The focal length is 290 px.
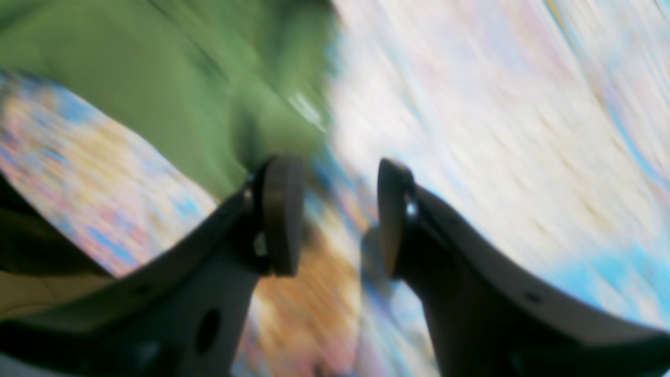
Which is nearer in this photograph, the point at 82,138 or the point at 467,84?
the point at 467,84

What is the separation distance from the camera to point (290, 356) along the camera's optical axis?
0.208 m

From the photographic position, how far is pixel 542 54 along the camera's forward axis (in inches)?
7.30

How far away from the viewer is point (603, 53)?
0.571ft

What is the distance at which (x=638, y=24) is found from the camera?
0.557 feet

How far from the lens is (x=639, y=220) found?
158 mm

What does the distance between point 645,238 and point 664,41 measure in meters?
0.117

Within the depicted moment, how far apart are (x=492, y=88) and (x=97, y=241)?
370 millimetres

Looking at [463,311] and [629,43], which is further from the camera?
[629,43]

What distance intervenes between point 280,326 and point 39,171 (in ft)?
1.103

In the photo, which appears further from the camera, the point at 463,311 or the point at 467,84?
the point at 467,84

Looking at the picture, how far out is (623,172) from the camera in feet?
0.537

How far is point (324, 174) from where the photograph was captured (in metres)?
0.219

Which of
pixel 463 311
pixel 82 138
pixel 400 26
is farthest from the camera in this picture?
pixel 82 138

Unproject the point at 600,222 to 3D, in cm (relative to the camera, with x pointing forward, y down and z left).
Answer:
(16.4, 1.9, -15.3)

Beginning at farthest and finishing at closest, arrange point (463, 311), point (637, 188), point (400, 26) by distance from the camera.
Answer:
point (400, 26), point (637, 188), point (463, 311)

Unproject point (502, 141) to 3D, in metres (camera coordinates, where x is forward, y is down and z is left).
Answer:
(0.186, -0.031, -0.108)

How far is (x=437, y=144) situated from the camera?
19.8 centimetres

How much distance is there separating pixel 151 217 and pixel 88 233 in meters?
0.083

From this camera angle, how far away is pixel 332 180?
21.7cm

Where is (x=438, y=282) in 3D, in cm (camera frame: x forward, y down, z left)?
(7.7, 2.5, -2.8)

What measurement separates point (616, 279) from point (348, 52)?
0.744 ft

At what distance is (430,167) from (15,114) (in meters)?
0.477
